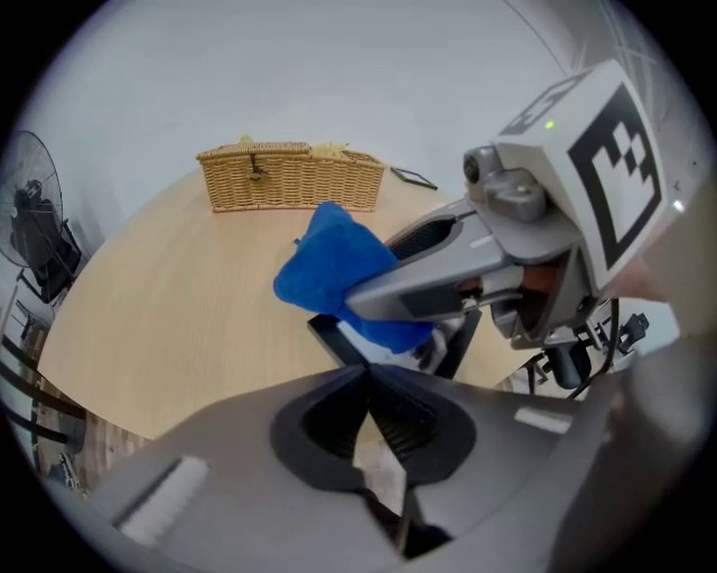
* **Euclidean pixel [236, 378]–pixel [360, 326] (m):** 0.101
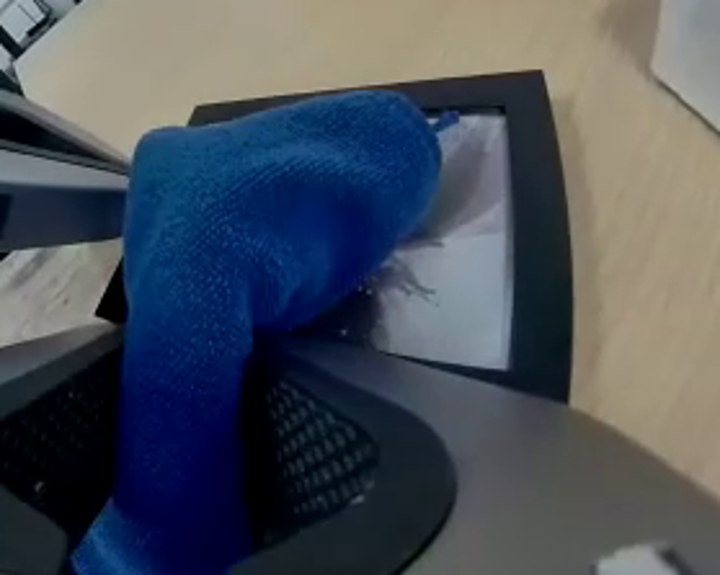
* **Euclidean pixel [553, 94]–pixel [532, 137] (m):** 0.034
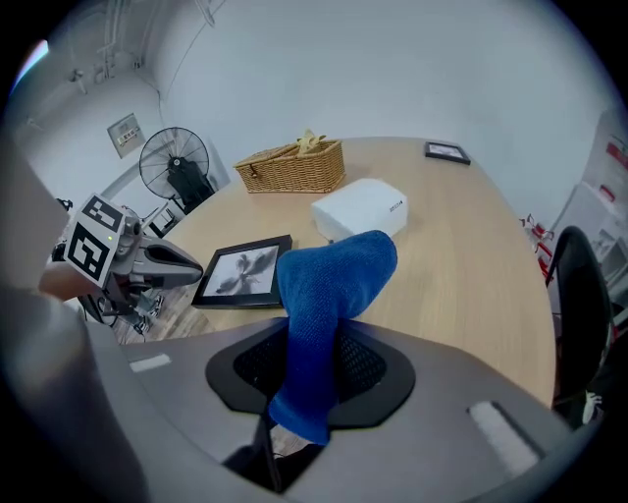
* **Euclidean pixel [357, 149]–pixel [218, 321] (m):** 0.691
